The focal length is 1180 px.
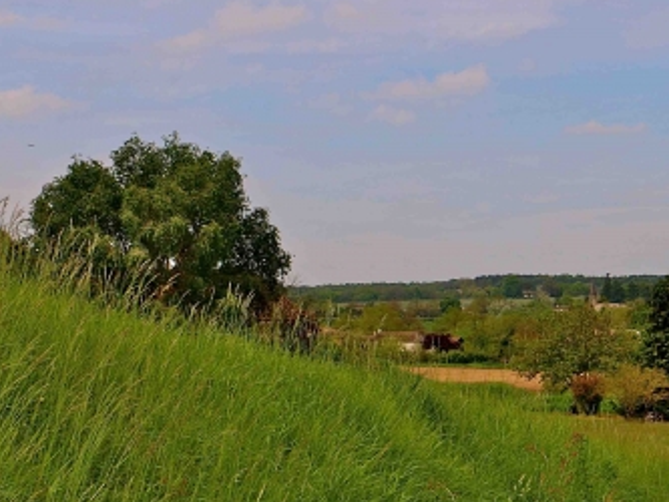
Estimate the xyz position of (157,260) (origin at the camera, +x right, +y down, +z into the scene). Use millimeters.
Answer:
(-2098, 106, 14432)

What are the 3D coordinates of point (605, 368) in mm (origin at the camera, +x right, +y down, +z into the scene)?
(14660, 6389, 62913)

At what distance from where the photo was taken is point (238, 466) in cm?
928

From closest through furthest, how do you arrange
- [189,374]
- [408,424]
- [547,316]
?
1. [189,374]
2. [408,424]
3. [547,316]

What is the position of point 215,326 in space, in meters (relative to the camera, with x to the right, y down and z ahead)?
(-1.40, 0.90, 14.37)

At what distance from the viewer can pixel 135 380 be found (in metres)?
9.86

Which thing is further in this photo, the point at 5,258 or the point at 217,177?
the point at 217,177

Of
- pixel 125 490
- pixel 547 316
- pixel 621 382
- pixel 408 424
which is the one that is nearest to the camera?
pixel 125 490

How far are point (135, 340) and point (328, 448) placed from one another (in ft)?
6.53

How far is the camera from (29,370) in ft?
28.7

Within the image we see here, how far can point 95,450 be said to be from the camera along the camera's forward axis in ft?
26.6

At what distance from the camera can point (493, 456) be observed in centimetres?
1418

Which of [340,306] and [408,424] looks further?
[340,306]

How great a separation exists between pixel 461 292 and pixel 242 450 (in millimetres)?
62959

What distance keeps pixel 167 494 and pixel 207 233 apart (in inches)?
1526

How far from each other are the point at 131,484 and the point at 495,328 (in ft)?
196

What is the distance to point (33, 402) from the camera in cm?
880

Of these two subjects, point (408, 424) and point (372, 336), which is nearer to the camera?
point (408, 424)

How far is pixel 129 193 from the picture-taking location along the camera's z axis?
5216 cm

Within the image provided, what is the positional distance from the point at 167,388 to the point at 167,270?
17.7 ft

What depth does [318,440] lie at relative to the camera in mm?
10843

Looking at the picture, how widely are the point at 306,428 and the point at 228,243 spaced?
135ft

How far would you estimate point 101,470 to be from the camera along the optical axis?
8285 mm
